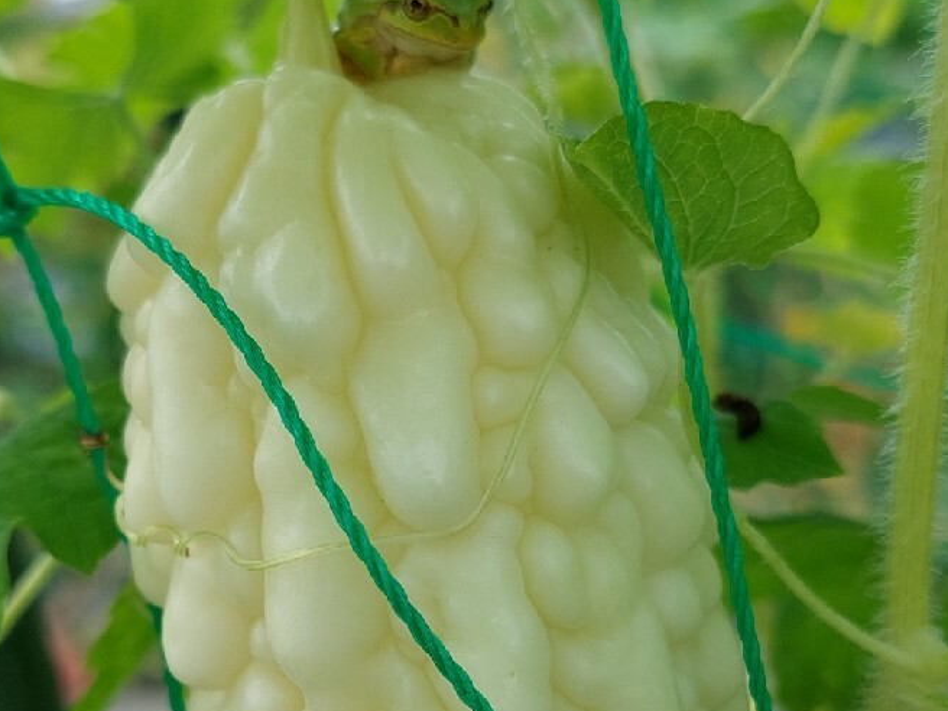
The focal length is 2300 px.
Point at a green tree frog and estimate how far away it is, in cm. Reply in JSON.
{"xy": [409, 26], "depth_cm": 24.3}
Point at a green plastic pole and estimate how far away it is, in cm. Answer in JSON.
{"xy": [22, 665], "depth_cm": 36.1}
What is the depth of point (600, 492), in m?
0.233
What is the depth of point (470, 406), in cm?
23.2
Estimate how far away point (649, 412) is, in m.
0.243
